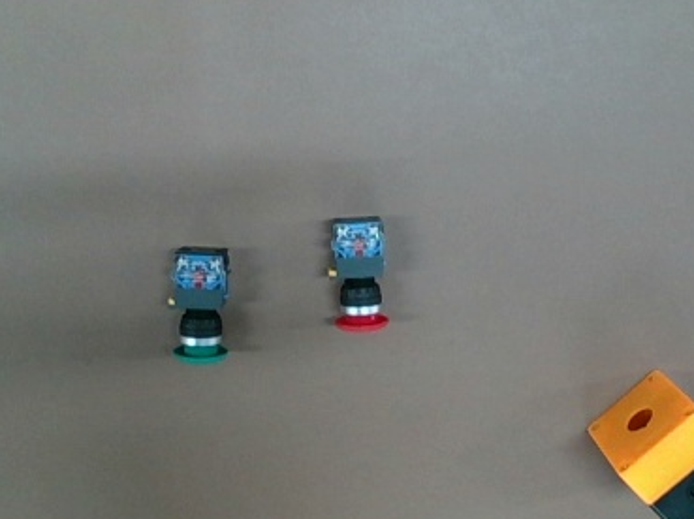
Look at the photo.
<question>How far off is point (x=55, y=425) from the red button near (x=356, y=284), in mm?</question>
<answer>254 mm</answer>
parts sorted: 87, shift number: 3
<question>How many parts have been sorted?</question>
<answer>87 parts have been sorted.</answer>
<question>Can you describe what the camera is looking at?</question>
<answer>Two push-button switches lie on their sides on a plain grey-brown surface, one with a green cap and one with a red cap. A yellow-orange box with a hole in its face and a dark base is partly visible at the lower right corner.</answer>
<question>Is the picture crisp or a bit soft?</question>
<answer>The picture is a bit soft and grainy, with fine details hard to make out.</answer>
<question>Can you tell how far point (x=630, y=12) is from the camera, in mm?</question>
<answer>488 mm</answer>
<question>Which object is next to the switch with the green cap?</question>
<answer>The switch with the red cap is next to it, on its right.</answer>
